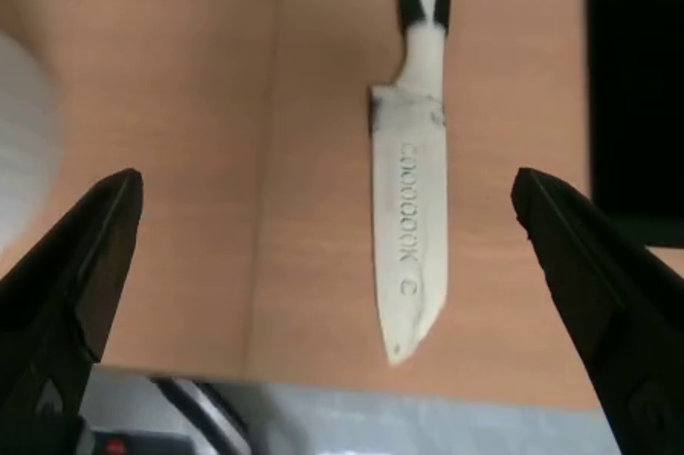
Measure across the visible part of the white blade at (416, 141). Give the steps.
Real span ~ 4.6 cm
Edge pixels: (373, 141), (444, 142)
Apparent span = sqrt((444 - 373)**2 + (142 - 141)**2) = 71 px
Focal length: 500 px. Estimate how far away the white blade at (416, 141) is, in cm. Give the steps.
Depth = focal length * real span / apparent span = 500 * 4.6 / 71 = 32.4 cm
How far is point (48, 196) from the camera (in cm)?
31.4
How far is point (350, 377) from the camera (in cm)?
29.4
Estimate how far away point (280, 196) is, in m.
0.317
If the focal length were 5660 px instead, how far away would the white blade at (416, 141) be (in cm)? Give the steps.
Depth = focal length * real span / apparent span = 5660 * 4.6 / 71 = 366.7 cm
